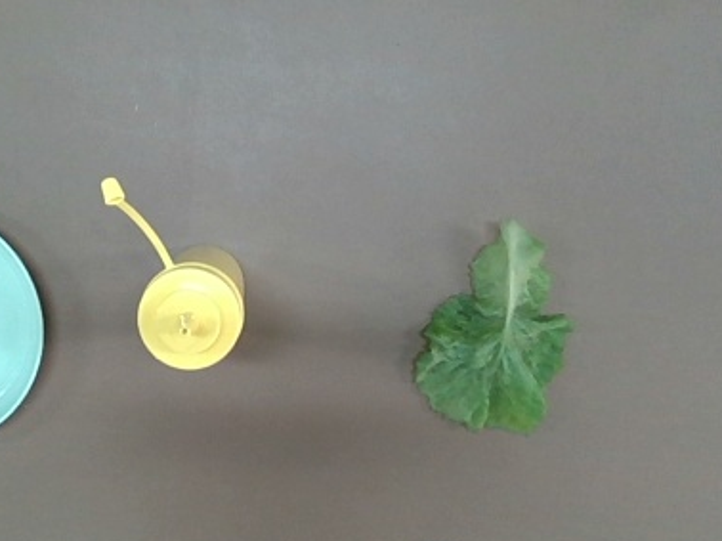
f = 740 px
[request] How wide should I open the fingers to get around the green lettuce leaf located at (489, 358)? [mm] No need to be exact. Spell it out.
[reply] One hundred four millimetres
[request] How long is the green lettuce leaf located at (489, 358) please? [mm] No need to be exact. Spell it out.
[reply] One hundred fifty-nine millimetres
